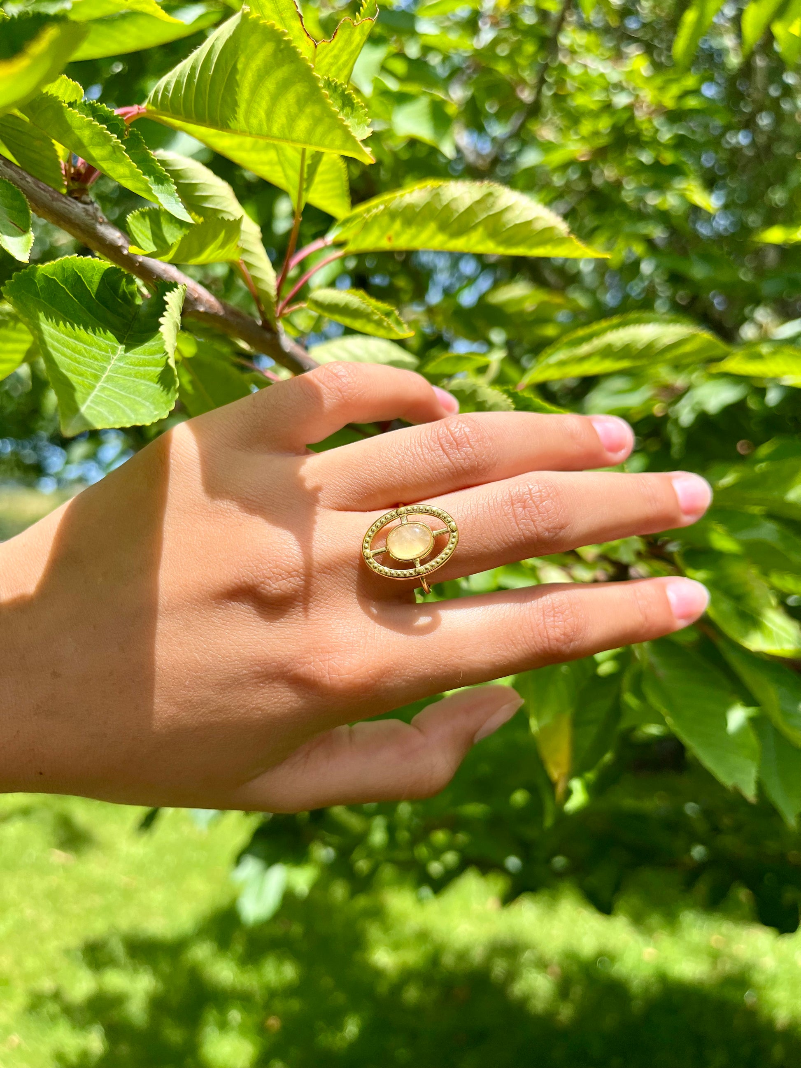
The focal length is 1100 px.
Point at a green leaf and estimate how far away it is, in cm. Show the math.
Pixel: (457, 223)
Edge pixels: (336, 223), (602, 253)
Apparent size = √((602 - 336)² + (253 - 223)²) = 268 px
True size ≈ 6.7 cm
Distance from the camera = focal length × true size / apparent size = 1100 × 6.7 / 268 = 27.5 cm
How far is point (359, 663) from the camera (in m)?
0.261
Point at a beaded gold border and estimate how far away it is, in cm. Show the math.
Pixel: (422, 566)
Edge pixels: (363, 557), (455, 526)
Apparent size = √((455 - 363)² + (557 - 526)²) = 97 px
True size ≈ 2.3 cm
Distance from the camera = focal length × true size / apparent size = 1100 × 2.3 / 97 = 26.1 cm
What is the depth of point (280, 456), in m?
0.264
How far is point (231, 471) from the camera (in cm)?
25.9
